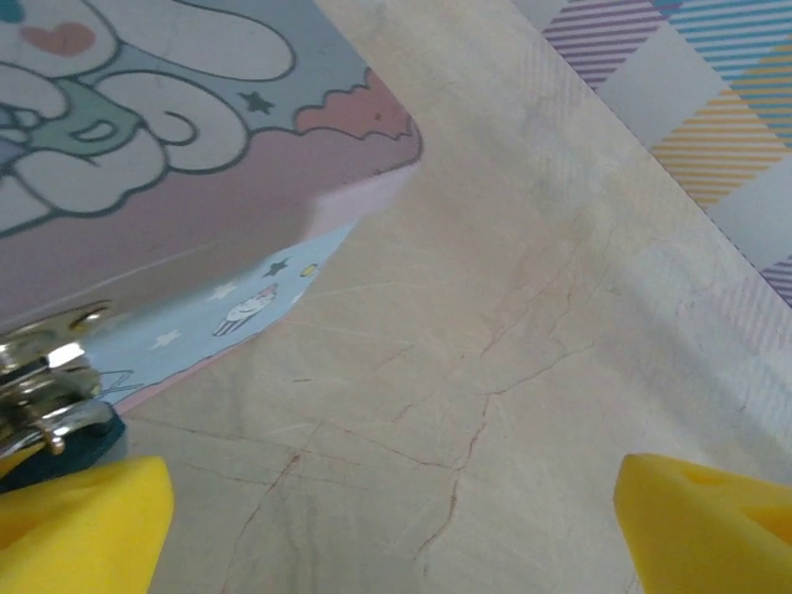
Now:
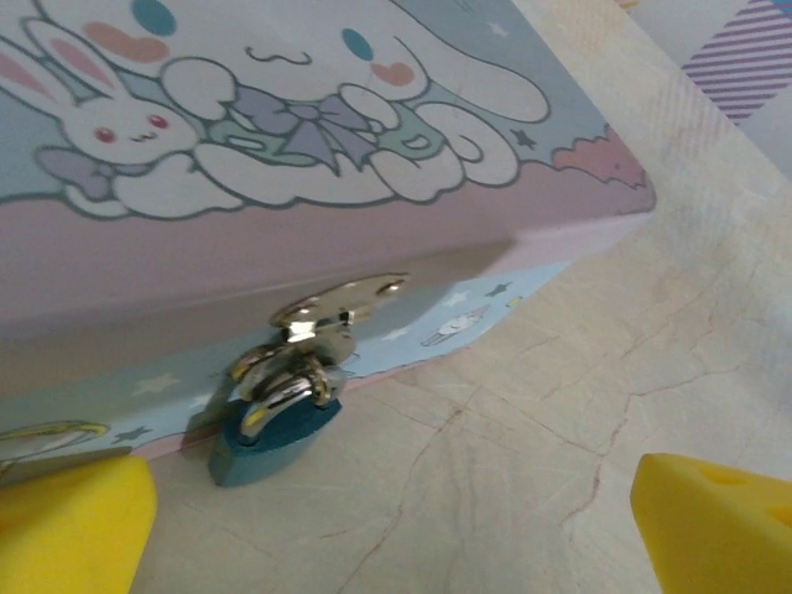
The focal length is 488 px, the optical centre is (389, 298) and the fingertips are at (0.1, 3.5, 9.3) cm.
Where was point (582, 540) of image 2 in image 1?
[438, 569]
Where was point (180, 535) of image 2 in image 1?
out of view
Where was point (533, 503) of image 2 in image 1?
[384, 542]
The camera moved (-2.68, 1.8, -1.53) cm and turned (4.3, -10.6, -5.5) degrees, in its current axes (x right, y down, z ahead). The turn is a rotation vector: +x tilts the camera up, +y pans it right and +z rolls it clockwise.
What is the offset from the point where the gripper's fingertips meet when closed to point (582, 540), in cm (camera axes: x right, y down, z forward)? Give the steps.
Match in image 1: (438, 569)
Lens distortion: small
Corrected for the turn = (438, 569) rotated by (-4.3, 10.6, 5.5) degrees = (506, 637)
Disparity in y = 637 − 540 = 97 px
Pixels from centre = 637 − 298 = 339 px
Depth = (focal length × move down − pixels from centre × move ahead) / disparity = (488 × 1.8 − 339 × (-1.53)) / 97 = (878.4 − (-518.67)) / 97 = 1397.07 / 97 = 14.4 cm
Right of the camera = (x − centre x) × depth / focal length = (582 − 389) × 14.4 / 488 = 5.7 cm
Down from the camera = (y − centre y) × depth / focal length = (540 − 298) × 14.4 / 488 = 7.1 cm
Offset = (right, down, depth) − fingertips = (5.7, 7.1, 14.4) − (0.1, 3.5, 9.3) = (5.6, 3.6, 5.1) cm
Between the fingers? no
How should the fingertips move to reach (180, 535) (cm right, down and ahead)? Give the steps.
Match in image 1: out of view, so can't triangulate
Depth by eye ≈ 10.1 cm
Right of the camera = (x − centre x) × depth / focal length = (180 − 389) × 10.1 / 488 = -4.3 cm
Down from the camera = (y − centre y) × depth / focal length = (535 − 298) × 10.1 / 488 = 4.9 cm
Offset = (right, down, depth) − fingertips = (-4.3, 4.9, 10.1) − (0.1, 3.5, 9.3) = (-4.4, 1.4, 0.8) cm
Between the fingers? maybe
